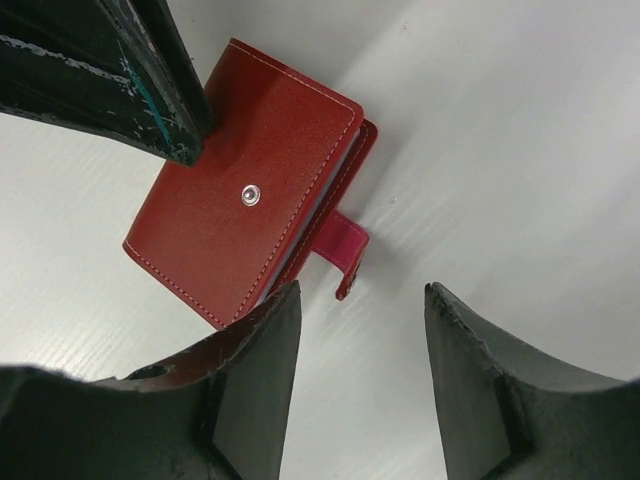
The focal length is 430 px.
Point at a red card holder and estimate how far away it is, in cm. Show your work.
Pixel: (236, 217)
Edges: (207, 320), (329, 89)
Size in the image = √((329 − 207)² + (320 − 89)²) = 261 px
Physical size ≈ 10.4 cm
Depth = focal length × physical size / size in the image = 430 × 10.4 / 261 = 17.1 cm
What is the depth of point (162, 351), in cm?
21.3
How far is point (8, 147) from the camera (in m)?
0.215
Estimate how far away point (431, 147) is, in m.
0.191
